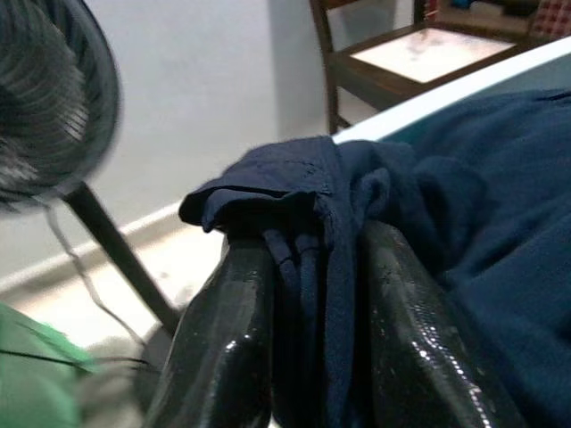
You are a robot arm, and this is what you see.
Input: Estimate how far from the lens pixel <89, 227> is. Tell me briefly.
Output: 51.1 centimetres.
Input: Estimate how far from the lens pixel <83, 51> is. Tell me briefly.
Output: 30.7 centimetres.
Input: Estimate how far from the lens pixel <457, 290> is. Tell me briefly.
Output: 10.1 centimetres.
